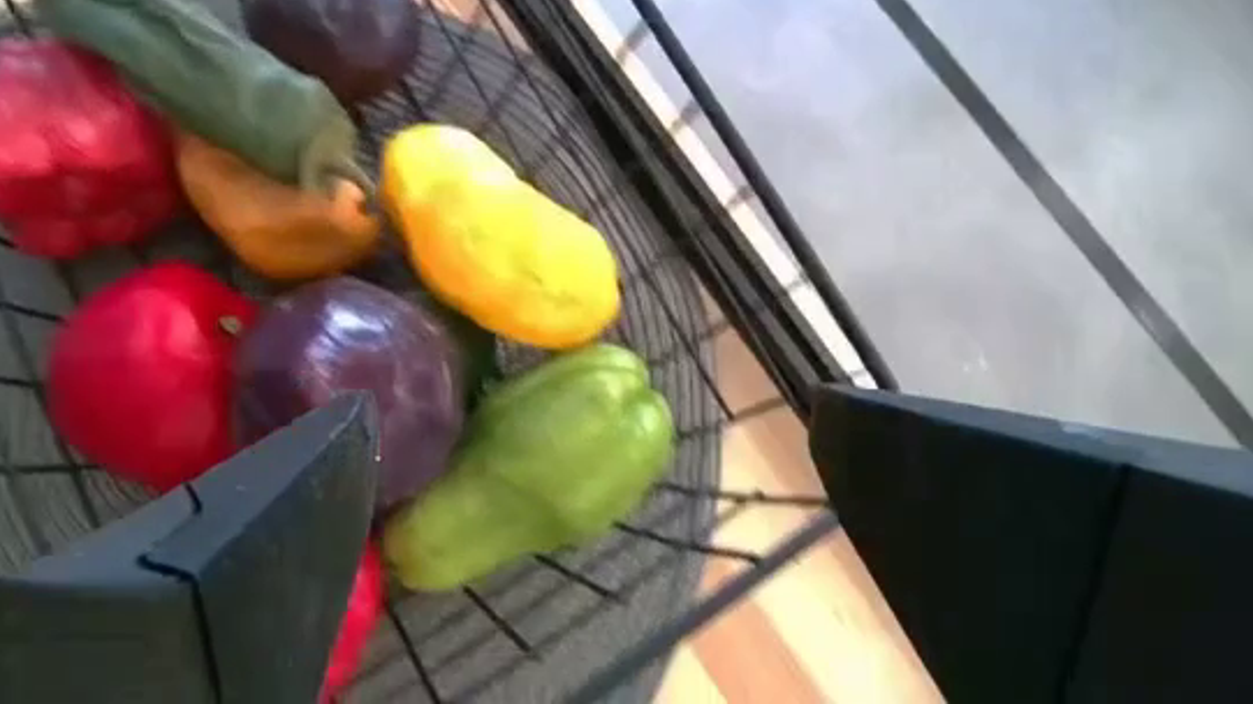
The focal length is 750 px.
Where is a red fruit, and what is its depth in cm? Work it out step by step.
Position in the image: (147, 341)
Edges: (129, 477), (164, 265)
Span in the image = √((164 - 129)² + (477 - 265)²) = 215 px
True span ≈ 6.4 cm
Distance from the camera = focal length × true span / span in the image = 750 × 6.4 / 215 = 22.3 cm
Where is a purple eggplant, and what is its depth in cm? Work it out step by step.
Position in the image: (341, 336)
Edges: (244, 334), (458, 434)
Span in the image = √((458 - 244)² + (434 - 334)²) = 236 px
True span ≈ 6.6 cm
Distance from the camera = focal length × true span / span in the image = 750 × 6.6 / 236 = 21.0 cm
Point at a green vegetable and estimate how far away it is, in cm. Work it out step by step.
Position in the image: (563, 457)
Edges: (385, 538), (665, 404)
Span in the image = √((665 - 385)² + (538 - 404)²) = 310 px
True span ≈ 9.7 cm
Distance from the camera = focal length × true span / span in the image = 750 × 9.7 / 310 = 23.5 cm
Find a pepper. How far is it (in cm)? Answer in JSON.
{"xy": [510, 260], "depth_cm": 22.8}
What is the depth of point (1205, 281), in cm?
156.5
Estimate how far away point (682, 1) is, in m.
1.473
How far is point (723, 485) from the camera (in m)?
0.310
